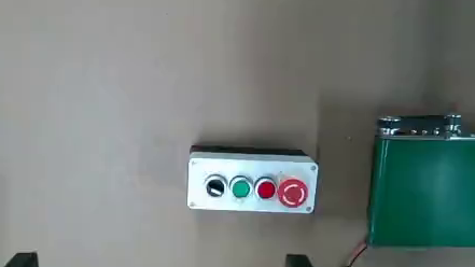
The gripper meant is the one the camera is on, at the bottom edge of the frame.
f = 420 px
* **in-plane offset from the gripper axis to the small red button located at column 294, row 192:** 14 cm right / 8 cm down
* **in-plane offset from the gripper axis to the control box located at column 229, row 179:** 6 cm right / 7 cm down
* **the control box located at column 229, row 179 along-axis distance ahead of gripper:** 39 cm
